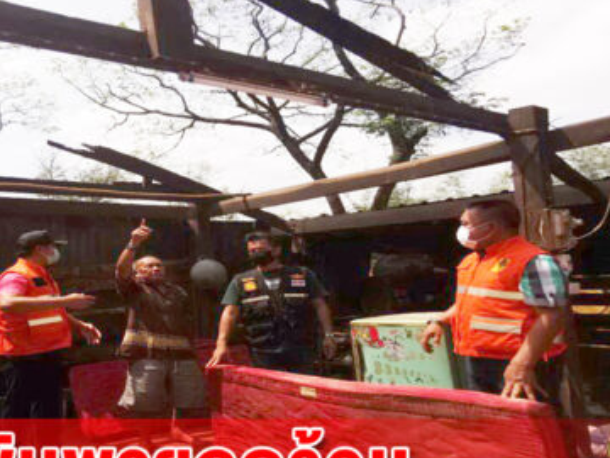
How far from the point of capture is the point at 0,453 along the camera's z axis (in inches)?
148

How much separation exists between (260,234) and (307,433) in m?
2.29

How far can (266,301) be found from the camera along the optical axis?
16.7 feet

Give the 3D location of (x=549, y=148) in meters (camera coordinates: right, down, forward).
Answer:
(1.72, -0.58, 4.59)

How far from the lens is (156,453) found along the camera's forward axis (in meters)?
4.22

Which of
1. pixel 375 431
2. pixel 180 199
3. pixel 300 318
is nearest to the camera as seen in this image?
pixel 375 431

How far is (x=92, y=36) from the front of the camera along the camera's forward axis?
9.09 ft

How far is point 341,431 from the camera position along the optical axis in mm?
3262

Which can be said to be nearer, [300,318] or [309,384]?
[309,384]

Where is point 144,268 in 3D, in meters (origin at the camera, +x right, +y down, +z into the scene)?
(-1.52, 0.38, 5.28)

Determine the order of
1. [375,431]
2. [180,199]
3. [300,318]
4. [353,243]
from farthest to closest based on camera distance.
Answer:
[353,243] → [180,199] → [300,318] → [375,431]

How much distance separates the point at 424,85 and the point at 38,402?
152 inches

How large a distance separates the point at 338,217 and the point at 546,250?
346 cm

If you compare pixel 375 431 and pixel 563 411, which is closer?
pixel 375 431

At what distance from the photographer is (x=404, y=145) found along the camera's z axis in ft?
63.6

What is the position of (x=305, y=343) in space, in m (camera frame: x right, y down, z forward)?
(-0.02, 1.03, 5.27)

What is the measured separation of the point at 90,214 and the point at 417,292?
566 cm

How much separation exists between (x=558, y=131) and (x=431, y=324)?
5.73 feet

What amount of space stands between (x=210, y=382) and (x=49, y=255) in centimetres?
162

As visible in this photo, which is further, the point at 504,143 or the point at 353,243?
the point at 353,243

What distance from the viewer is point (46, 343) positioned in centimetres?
392

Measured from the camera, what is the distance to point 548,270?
127 inches

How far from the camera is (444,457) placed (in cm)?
287
